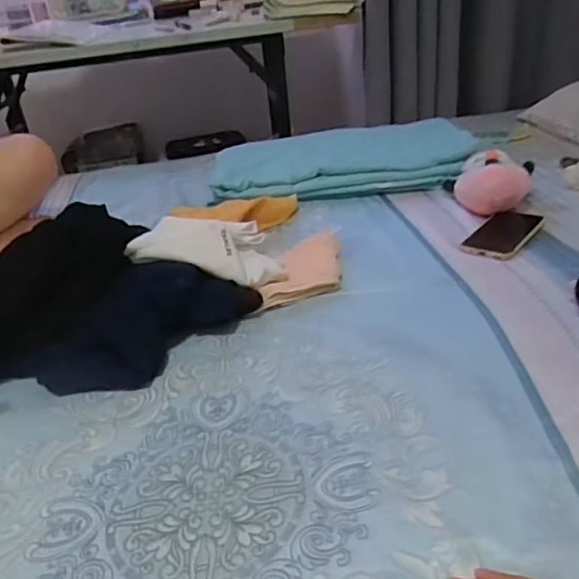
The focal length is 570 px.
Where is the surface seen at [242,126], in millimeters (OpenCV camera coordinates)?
(-182, -632, 2229)

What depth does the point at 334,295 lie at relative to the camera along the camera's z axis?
2.461ft

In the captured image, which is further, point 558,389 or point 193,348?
point 193,348

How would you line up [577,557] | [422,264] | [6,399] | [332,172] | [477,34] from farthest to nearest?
[477,34] → [332,172] → [422,264] → [6,399] → [577,557]

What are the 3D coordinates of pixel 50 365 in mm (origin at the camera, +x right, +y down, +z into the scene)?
(-277, 89, 667)

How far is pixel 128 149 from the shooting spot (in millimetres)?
1994

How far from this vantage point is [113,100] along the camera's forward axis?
2.293 m

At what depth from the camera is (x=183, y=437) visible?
55.5cm

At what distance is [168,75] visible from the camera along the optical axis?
2.229 meters

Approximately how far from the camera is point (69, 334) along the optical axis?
67.8cm

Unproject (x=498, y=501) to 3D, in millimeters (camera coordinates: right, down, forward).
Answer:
(169, 172, 465)

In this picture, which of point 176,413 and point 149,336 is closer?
point 176,413

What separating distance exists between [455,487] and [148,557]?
0.835ft

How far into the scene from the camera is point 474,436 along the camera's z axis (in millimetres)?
522

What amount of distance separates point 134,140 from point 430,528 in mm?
1840

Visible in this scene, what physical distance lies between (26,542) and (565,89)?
3.964 feet

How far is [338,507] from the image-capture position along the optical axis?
0.478 metres

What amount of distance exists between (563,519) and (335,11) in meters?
1.207

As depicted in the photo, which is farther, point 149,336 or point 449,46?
point 449,46

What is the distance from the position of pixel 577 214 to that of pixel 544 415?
1.555 feet

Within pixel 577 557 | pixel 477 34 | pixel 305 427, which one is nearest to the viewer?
pixel 577 557

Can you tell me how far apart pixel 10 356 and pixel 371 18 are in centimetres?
110.8

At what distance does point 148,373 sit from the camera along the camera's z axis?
2.114 feet
